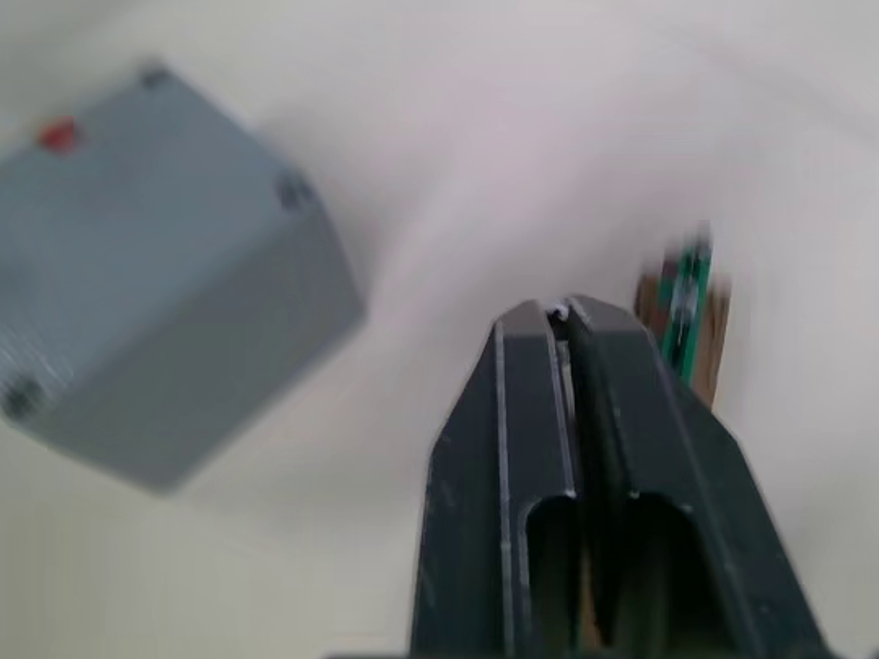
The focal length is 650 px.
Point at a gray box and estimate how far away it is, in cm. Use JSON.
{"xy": [158, 272], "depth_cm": 13.1}
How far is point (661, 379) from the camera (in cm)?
7.1
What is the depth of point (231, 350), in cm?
14.4
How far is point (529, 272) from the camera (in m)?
0.187
